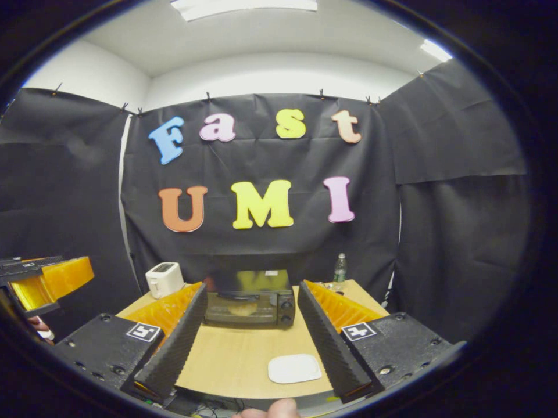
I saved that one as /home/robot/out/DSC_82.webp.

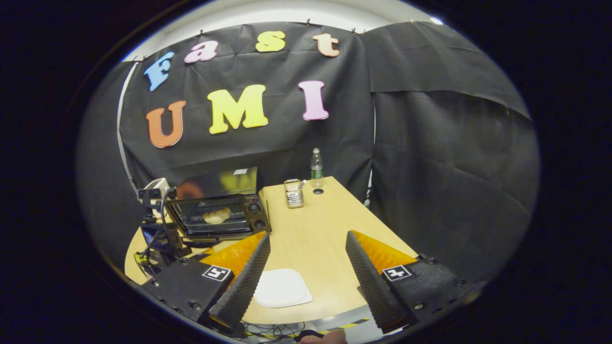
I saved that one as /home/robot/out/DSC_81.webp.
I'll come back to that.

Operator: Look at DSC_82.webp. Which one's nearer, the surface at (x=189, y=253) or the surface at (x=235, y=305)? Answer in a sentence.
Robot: Comparing how far the surface at (x=189, y=253) and the surface at (x=235, y=305) are from the camera, the nearer is the surface at (x=235, y=305).
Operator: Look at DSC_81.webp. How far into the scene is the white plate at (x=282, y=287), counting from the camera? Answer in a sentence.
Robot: The white plate at (x=282, y=287) is at a depth of 27.6cm.
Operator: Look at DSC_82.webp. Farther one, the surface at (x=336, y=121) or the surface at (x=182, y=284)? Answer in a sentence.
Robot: Between the surface at (x=336, y=121) and the surface at (x=182, y=284), the object deeper in the scene is the surface at (x=336, y=121).
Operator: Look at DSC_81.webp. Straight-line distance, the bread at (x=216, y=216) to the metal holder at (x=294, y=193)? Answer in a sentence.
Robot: The vector from the bread at (x=216, y=216) to the metal holder at (x=294, y=193) has a length of 35.8cm.
